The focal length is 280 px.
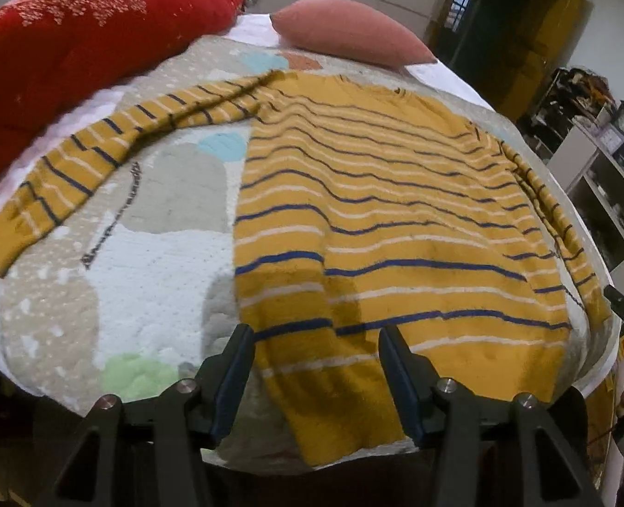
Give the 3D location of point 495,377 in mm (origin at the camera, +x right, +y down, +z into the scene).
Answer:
(136, 93, 164)

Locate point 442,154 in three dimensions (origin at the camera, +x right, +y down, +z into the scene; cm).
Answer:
(17.4, -13.3, 33.7)

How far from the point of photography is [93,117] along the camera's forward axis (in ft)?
0.875

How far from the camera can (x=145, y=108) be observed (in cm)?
25.3

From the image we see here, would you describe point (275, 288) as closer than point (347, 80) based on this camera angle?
Yes

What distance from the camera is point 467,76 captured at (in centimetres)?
252.2

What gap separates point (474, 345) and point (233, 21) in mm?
1059

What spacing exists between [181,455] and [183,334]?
11.2 centimetres

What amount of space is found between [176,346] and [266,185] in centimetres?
13.3

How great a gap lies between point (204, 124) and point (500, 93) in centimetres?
314.0

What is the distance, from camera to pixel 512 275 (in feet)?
0.692

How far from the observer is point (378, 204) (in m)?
0.239

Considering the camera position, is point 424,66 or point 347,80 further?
point 424,66

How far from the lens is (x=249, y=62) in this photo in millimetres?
436

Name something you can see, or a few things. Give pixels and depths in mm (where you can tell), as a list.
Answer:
- red quilt (57, 53)
- dark doorway (496, 16)
- pink pillow (348, 30): 510 mm
- patterned blanket (154, 261): 168 mm

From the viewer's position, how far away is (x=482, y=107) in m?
0.616

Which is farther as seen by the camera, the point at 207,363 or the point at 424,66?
the point at 424,66

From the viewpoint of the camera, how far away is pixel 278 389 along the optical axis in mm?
142
